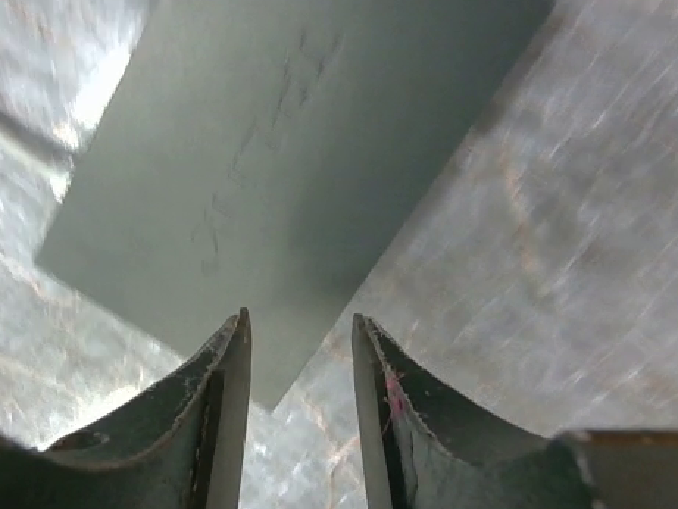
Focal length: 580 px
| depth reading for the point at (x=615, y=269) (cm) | 20 |
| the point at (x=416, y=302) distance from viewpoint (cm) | 21 |
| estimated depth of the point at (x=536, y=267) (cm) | 21 |
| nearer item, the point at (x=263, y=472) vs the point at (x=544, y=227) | point at (x=544, y=227) |
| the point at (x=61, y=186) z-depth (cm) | 21 |
